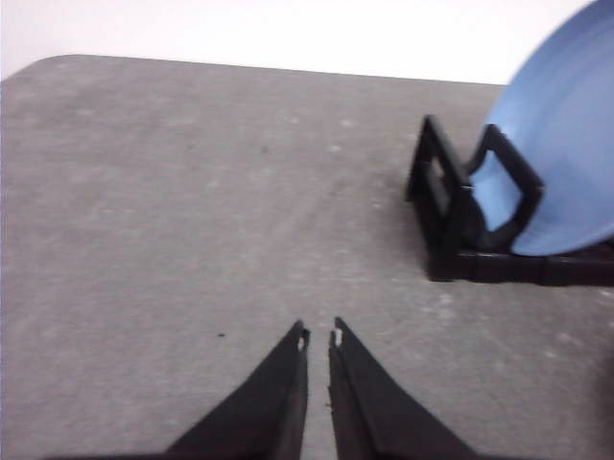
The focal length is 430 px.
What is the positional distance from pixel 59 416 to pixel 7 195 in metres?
0.236

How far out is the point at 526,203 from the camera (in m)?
0.297

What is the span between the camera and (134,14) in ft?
2.145

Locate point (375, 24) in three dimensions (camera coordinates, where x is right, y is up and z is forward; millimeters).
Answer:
(84, 309, 658)

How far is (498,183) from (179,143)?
31.9cm

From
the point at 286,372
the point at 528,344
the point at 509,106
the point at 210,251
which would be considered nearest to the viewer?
the point at 286,372

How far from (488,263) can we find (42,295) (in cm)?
30.1

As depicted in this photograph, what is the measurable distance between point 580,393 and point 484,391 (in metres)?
0.057

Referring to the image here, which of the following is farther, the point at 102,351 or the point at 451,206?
the point at 451,206

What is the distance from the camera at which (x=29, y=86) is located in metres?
0.566

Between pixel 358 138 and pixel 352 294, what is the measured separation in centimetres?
26.0

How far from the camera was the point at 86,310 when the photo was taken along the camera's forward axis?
0.272m

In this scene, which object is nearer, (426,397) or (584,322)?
(426,397)

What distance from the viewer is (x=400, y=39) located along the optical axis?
2.200ft

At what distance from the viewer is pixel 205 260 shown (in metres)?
0.318

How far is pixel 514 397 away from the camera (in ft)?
0.806

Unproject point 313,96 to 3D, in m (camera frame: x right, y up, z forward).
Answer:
(-0.009, 0.188, 0.613)

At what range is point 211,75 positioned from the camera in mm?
651

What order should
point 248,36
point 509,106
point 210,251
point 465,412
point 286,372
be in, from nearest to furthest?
point 286,372
point 465,412
point 210,251
point 509,106
point 248,36

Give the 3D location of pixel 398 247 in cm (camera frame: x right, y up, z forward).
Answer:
(6.3, -1.5, 34.8)

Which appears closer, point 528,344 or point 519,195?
point 528,344

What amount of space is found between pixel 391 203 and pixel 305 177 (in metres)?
0.089

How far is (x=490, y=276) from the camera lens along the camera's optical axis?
0.320 meters
